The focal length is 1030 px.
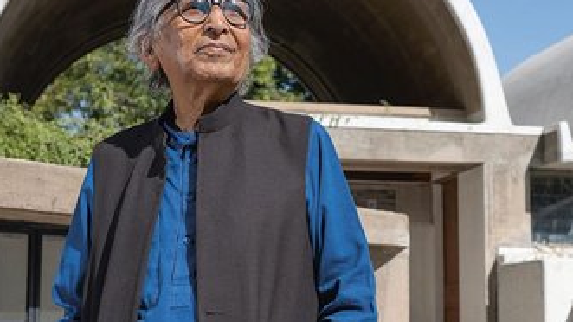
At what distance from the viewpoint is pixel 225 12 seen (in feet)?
7.72

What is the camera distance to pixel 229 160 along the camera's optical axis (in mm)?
2310

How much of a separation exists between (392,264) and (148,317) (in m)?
3.90

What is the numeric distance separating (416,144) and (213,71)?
1125cm

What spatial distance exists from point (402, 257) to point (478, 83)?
8.15 meters

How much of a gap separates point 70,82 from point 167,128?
26.2 meters

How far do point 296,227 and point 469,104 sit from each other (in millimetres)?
12399

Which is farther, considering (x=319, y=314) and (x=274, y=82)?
(x=274, y=82)

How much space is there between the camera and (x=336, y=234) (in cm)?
224

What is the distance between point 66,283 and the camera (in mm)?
2474

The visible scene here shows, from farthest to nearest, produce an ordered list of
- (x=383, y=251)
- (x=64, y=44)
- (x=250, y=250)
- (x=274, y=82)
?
(x=274, y=82) > (x=64, y=44) > (x=383, y=251) > (x=250, y=250)

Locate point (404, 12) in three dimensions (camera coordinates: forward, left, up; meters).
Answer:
(15.44, -1.77, 2.23)

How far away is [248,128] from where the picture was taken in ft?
7.77

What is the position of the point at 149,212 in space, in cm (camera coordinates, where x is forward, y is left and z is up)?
(233, 30, -11)

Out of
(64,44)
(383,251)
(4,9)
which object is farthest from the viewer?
(64,44)

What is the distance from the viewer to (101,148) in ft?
8.26

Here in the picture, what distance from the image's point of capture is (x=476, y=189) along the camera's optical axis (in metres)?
13.8

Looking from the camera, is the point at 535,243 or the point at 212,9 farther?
the point at 535,243

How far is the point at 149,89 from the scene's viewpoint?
2.72m

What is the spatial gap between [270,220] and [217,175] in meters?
0.16

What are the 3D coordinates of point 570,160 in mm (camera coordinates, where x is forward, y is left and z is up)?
(13035, -3663, 13)

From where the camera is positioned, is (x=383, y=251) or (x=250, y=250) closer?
(x=250, y=250)

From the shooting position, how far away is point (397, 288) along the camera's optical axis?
6.05m
